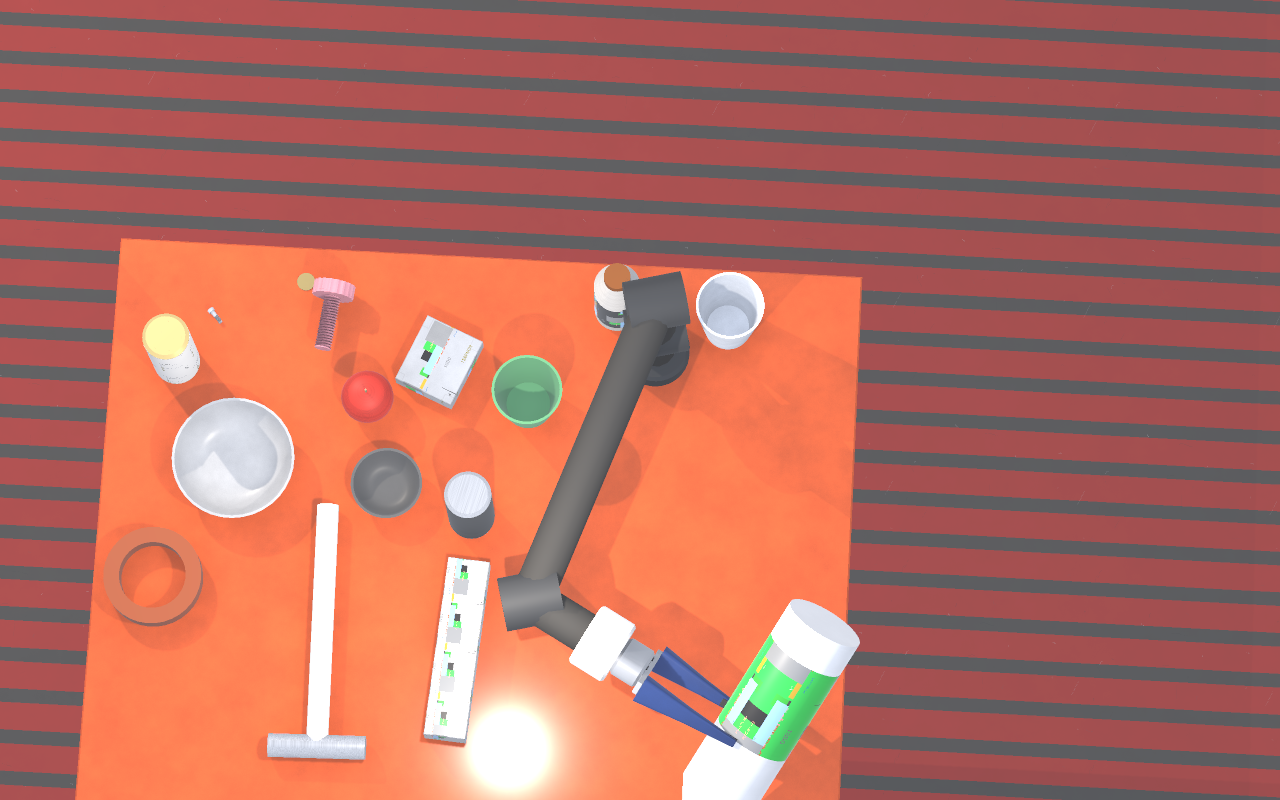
Depth to the can at (469,505), please. Answer in a sentence.
From the look of it, the can at (469,505) is 4.78m from the camera.

In this picture, how far from the camera is the bottle at (611,295)? Answer in a sentence.
The distance between the lens and the bottle at (611,295) is 4.84m.

Does the hammer at (320,659) appear deeper in the image than pixel (1176,697)?
no

Which of pixel (1023,48) and pixel (746,327) is at the greater distance from the camera? Answer in a sentence.
Ranking pixel (1023,48) and pixel (746,327) by depth, the farther comes out as pixel (1023,48).

I'd like the distance from the camera to pixel (445,243). Tell me briefly.
In camera coordinates, pixel (445,243) has a depth of 5.74m.

